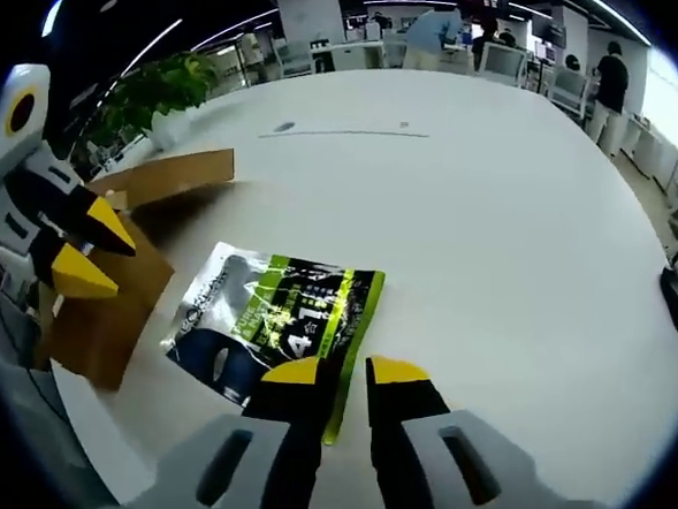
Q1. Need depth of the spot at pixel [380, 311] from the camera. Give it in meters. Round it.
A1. I'd say 0.16 meters.

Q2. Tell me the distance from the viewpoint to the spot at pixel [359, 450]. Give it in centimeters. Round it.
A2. Maybe 11 centimeters.

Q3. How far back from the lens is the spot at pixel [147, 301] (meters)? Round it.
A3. Maybe 0.18 meters.

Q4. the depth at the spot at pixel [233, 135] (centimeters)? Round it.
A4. Roughly 44 centimeters.

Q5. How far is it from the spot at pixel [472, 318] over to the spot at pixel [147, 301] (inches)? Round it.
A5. That's roughly 11 inches.

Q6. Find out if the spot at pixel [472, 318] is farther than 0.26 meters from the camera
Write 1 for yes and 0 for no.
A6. 0

